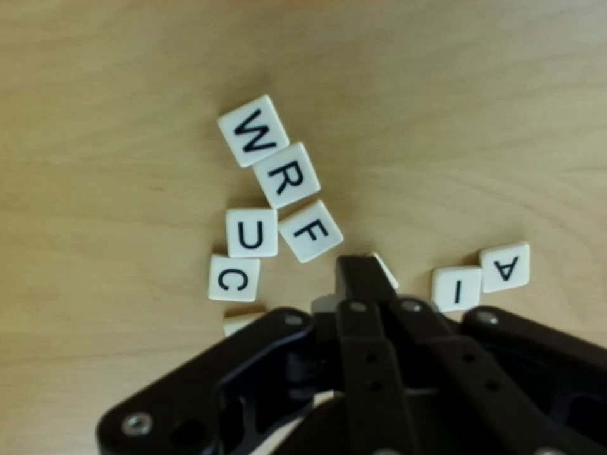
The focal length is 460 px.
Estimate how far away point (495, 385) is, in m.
0.089
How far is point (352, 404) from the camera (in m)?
0.083
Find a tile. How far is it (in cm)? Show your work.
Position in the image: (252, 130)
Endpoints: (241, 106), (266, 157)
Size in the image = √((266 - 241)² + (157 - 106)²) = 57 px
Physical size ≈ 1.9 cm
Distance = focal length · physical size / size in the image = 460 · 1.9 / 57 = 15.3 cm
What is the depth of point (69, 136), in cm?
15.4
